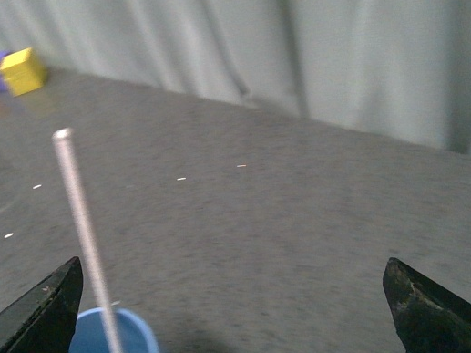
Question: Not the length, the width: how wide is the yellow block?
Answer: ~8.1 centimetres

